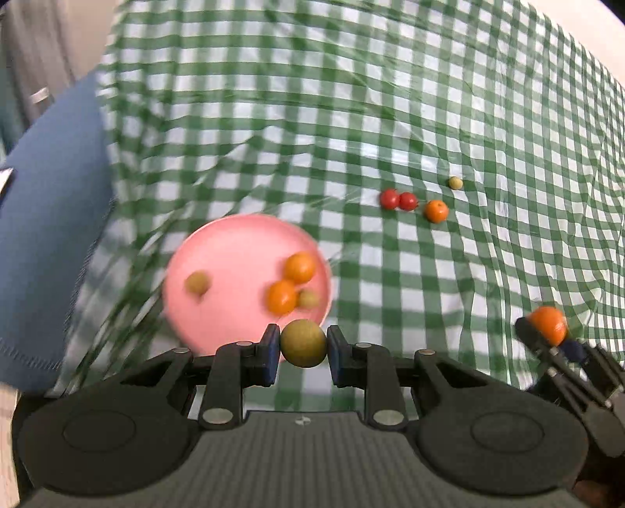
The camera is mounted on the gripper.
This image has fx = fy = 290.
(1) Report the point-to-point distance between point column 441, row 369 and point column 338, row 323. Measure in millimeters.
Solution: 265 mm.
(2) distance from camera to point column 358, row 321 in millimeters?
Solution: 351 mm.
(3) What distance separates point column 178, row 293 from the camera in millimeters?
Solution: 324 mm.
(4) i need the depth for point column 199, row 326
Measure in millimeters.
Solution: 317 mm.
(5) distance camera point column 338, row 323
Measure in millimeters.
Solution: 348 mm.
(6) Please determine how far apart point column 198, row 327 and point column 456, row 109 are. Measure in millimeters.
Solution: 624 mm.
